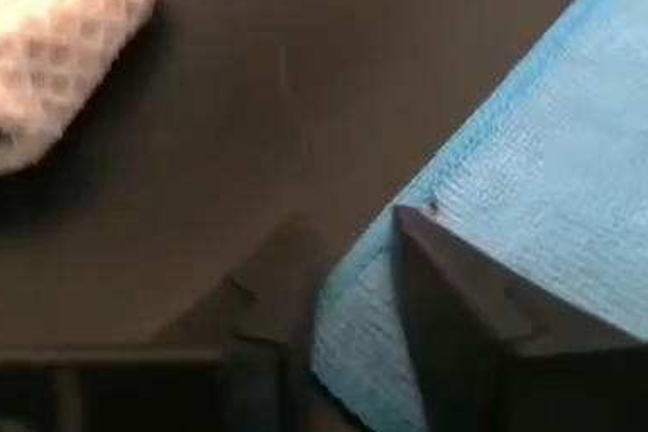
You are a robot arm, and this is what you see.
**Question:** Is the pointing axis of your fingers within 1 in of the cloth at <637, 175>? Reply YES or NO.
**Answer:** NO.

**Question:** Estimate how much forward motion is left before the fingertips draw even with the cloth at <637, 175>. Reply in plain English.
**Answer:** The remaining forward travel before the fingers are even with the cloth at <637, 175> is 0.014 m.

